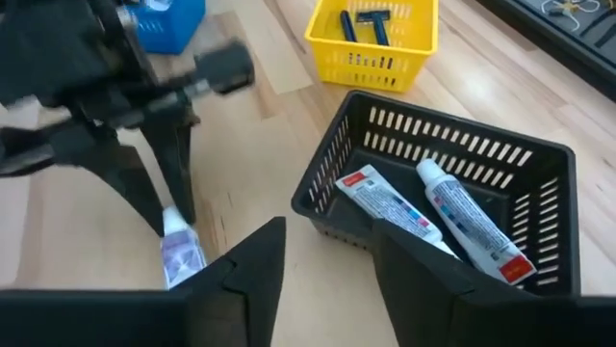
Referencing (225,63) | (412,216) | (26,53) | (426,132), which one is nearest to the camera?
(26,53)

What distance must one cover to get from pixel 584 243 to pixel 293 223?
0.692 ft

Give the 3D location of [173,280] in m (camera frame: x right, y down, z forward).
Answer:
(-0.079, 0.064, 0.188)

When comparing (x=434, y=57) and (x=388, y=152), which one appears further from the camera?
(x=434, y=57)

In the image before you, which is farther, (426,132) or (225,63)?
(426,132)

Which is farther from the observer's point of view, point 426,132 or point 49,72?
point 426,132

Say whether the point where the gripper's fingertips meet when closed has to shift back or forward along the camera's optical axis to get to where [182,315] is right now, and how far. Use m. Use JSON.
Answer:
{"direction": "back", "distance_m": 0.073}

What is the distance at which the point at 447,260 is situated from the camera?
0.072 metres

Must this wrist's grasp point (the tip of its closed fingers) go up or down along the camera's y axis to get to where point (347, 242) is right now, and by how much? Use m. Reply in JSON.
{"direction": "down", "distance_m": 0.029}

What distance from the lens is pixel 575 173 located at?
0.627ft

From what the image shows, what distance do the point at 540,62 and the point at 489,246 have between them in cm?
24.9

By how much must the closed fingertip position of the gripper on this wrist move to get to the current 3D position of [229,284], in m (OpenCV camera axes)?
(-0.025, 0.003, -0.048)

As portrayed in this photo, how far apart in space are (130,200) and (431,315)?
0.194 m

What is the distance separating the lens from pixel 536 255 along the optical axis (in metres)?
0.188

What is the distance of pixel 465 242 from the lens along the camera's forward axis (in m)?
0.211

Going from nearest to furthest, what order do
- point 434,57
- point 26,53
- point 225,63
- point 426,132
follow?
point 26,53, point 225,63, point 426,132, point 434,57

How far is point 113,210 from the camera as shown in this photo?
248 millimetres

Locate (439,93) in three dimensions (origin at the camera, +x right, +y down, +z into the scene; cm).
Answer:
(13.2, -8.0, 30.8)

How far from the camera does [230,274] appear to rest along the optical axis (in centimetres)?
6.5

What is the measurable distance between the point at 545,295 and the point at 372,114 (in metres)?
0.158

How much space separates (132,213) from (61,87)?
12.6 cm

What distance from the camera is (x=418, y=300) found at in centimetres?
7.2

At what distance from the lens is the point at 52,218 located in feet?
0.808

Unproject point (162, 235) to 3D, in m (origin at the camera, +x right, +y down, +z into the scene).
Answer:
(-0.096, 0.041, 0.210)

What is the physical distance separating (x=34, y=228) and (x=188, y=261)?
0.148 m

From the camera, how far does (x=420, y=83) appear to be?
12.52 inches

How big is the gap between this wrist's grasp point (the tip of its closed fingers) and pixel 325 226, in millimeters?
87
